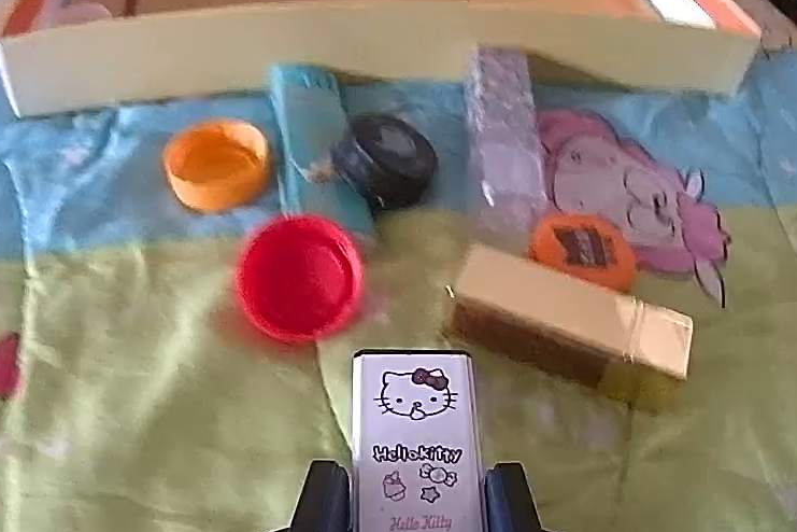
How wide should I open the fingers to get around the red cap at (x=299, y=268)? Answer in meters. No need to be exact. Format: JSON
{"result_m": 0.03}
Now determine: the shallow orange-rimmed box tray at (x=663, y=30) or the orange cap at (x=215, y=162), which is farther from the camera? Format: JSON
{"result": "shallow orange-rimmed box tray"}
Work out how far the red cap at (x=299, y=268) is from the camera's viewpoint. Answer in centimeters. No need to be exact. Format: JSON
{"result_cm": 16}
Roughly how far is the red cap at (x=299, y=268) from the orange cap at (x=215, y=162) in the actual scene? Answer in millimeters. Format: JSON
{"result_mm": 53}
